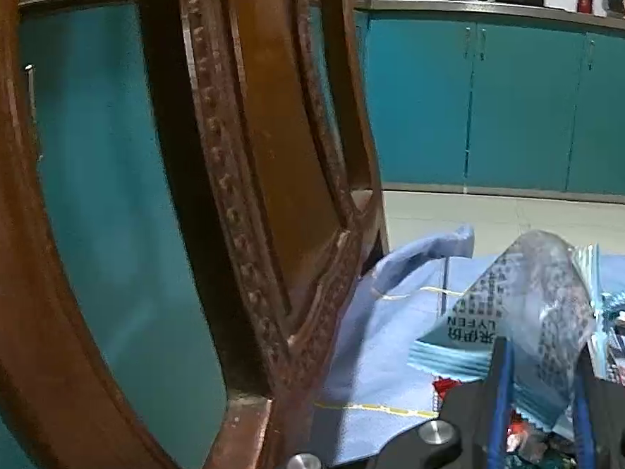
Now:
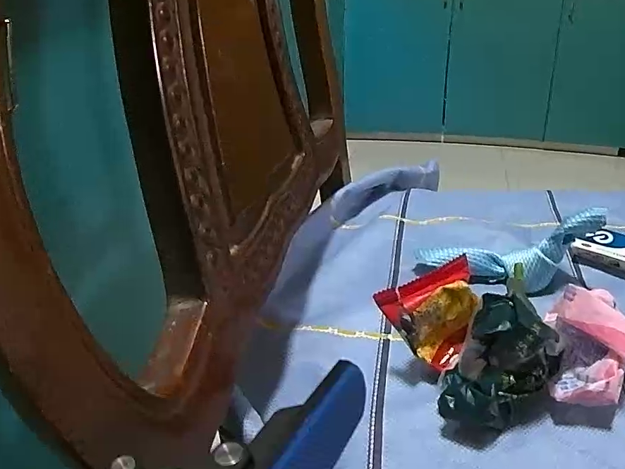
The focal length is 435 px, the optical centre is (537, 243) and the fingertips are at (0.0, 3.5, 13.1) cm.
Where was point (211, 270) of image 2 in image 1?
[273, 365]
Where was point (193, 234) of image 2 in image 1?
[255, 332]
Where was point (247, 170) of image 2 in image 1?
[297, 257]
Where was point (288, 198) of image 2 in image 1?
[336, 280]
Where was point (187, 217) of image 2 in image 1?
[249, 316]
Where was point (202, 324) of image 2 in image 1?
[268, 422]
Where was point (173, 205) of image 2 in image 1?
[231, 302]
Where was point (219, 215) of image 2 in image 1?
[276, 308]
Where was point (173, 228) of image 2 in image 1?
[229, 321]
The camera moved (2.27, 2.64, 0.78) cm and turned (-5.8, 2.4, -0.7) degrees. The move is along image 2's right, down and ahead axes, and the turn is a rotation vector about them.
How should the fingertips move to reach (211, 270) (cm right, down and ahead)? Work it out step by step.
Match in image 1: (273, 365)
Lens distortion: too large to triangulate
Estimated depth: about 16.6 cm
Right of the camera: about -15.7 cm
Down from the camera: about 1.3 cm
From the fingertips = (right, down, depth) - fingertips = (-15.7, 1.3, 16.6) - (0.0, 3.5, 13.1) = (-15.7, -2.2, 3.5) cm
Between the fingers? no
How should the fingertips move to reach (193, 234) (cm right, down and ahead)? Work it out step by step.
Match in image 1: (255, 332)
Lens distortion: too large to triangulate
Estimated depth: about 15.4 cm
Right of the camera: about -15.9 cm
Down from the camera: about -0.4 cm
From the fingertips = (right, down, depth) - fingertips = (-15.9, -0.4, 15.4) - (0.0, 3.5, 13.1) = (-15.9, -3.9, 2.3) cm
Between the fingers? no
